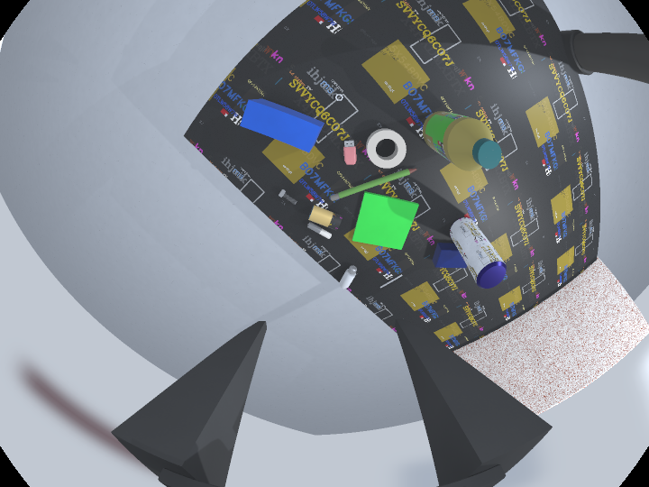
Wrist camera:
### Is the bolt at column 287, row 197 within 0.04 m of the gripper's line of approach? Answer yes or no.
No.

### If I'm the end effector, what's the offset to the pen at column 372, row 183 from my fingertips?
Right: 0.066 m, up: 0.084 m, forward: 0.241 m.

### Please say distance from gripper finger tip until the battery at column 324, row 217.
0.253 m.

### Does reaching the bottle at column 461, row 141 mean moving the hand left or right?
Right.

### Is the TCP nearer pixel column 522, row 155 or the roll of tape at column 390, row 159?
The roll of tape at column 390, row 159.

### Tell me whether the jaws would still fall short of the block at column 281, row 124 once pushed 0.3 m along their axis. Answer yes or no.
No.

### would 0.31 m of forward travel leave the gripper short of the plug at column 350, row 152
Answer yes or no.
No.

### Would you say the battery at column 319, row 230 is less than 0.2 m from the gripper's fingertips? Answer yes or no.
No.

